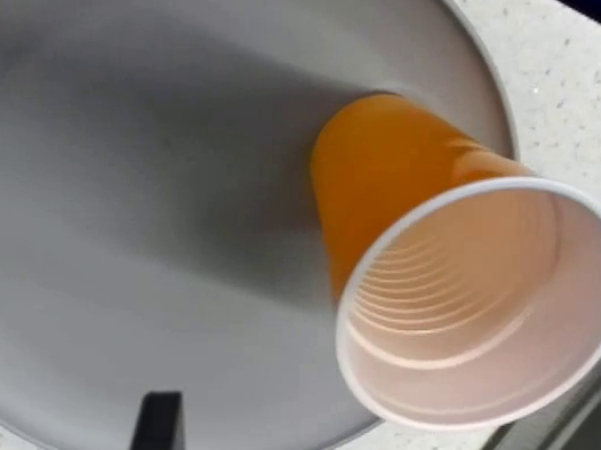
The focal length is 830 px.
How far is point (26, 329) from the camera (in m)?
0.37
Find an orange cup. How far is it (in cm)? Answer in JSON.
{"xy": [475, 249], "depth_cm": 31.7}
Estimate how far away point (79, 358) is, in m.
0.39
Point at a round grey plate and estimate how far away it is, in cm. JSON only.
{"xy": [130, 75], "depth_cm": 31.7}
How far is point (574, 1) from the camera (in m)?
0.75
